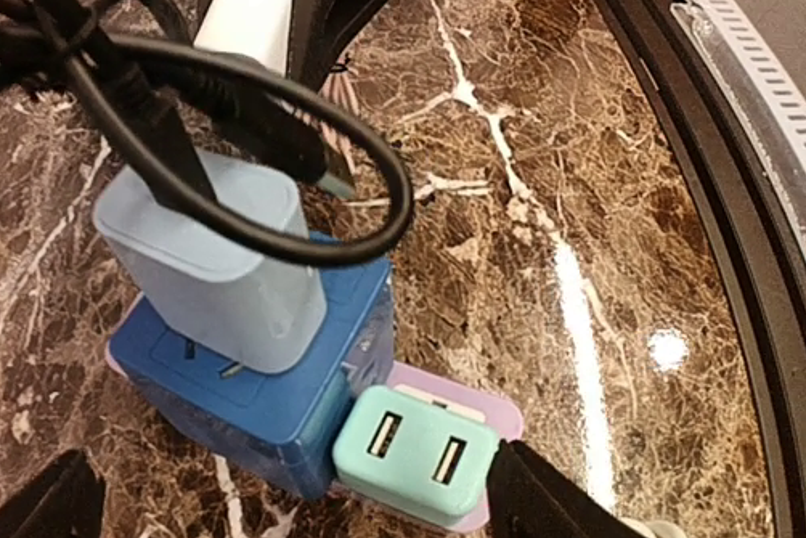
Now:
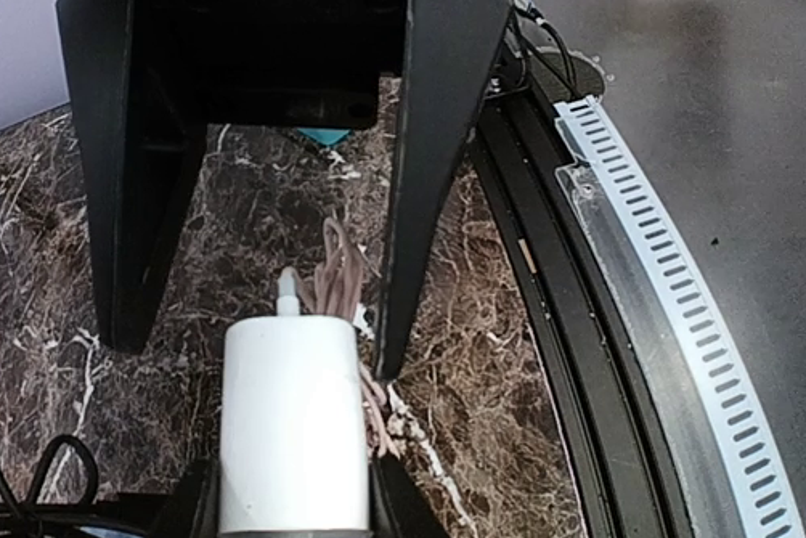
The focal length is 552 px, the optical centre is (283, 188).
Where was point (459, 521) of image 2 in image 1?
[602, 337]
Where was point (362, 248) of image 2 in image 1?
[465, 31]
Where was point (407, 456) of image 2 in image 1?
[533, 248]
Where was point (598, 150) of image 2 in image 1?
[710, 0]
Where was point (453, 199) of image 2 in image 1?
[565, 7]
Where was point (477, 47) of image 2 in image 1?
moved
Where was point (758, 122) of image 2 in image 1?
out of view
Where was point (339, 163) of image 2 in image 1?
out of view
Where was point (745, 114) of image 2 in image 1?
out of view
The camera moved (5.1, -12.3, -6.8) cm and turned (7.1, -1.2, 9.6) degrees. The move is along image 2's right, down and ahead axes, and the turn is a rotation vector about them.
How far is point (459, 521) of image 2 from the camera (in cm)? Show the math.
In image 1: (602, 337)
Lens distortion: too large to triangulate
Depth by eye ≈ 25.8 cm
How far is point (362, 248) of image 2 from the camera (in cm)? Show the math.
In image 1: (465, 31)
Lens distortion: too large to triangulate
Depth by eye ≈ 40.9 cm
